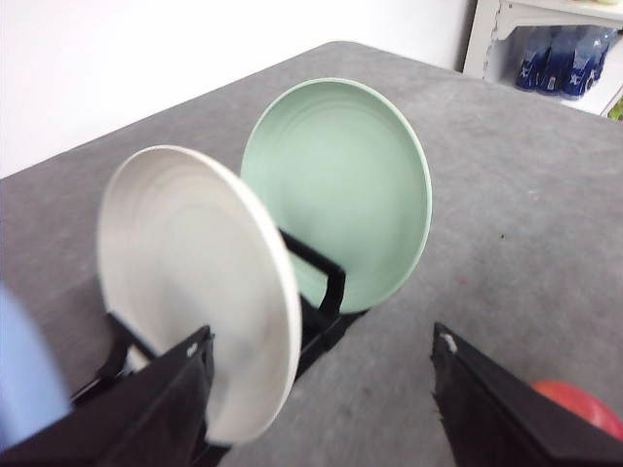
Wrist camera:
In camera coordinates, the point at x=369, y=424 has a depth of three hundred forty-six millimetres.
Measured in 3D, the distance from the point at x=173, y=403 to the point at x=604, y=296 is four hundred seventy-two millimetres.
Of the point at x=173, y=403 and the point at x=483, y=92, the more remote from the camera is the point at x=483, y=92.
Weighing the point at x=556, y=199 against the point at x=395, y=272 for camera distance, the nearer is the point at x=395, y=272.
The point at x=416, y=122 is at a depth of seven hundred ten millimetres.
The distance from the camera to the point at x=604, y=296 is four hundred thirty-nine millimetres.
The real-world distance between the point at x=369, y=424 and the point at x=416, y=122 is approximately five hundred five millimetres.
